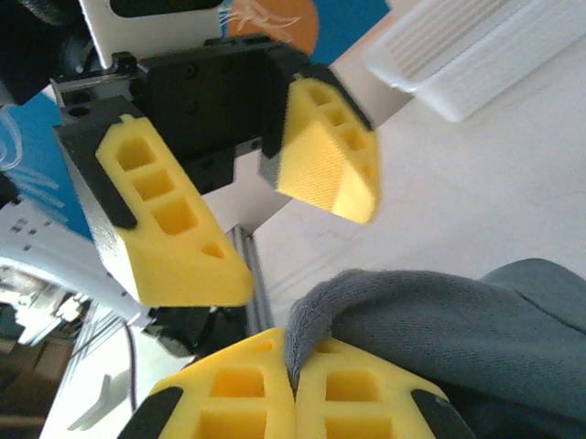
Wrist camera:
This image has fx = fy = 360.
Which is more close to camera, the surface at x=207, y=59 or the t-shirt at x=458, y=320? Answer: t-shirt at x=458, y=320
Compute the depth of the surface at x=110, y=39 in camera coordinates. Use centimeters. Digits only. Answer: 13.4
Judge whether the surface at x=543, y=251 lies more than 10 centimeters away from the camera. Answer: yes
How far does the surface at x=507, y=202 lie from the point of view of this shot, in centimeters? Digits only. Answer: 39.0
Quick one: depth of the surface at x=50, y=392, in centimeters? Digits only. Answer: 259.9
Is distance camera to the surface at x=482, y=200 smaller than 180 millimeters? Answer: no
